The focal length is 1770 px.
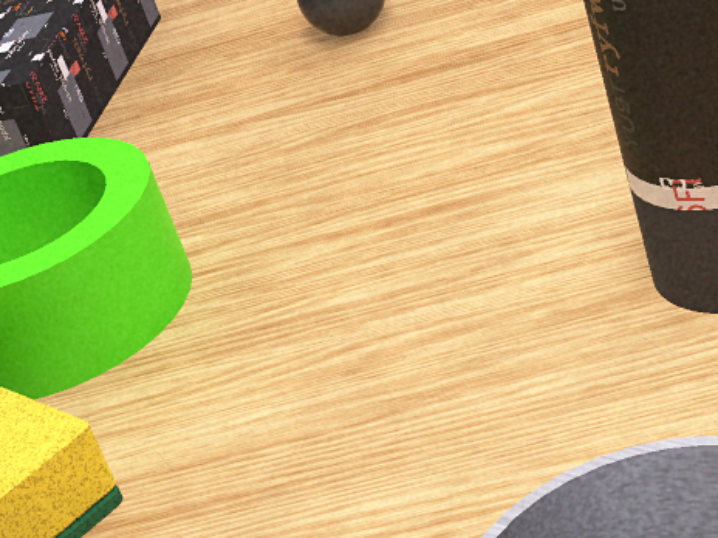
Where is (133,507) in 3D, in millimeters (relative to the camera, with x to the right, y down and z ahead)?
(-72, 77, 571)

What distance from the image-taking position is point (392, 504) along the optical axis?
534mm

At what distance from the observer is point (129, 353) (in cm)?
65.0

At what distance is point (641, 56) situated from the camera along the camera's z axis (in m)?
0.523

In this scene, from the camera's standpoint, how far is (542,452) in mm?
534

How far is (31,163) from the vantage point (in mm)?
702

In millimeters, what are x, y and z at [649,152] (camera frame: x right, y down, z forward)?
(89, -36, 544)

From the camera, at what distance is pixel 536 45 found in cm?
77.2

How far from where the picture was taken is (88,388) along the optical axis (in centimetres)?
64.1

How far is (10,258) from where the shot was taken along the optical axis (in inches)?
28.18

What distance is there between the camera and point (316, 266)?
0.667m
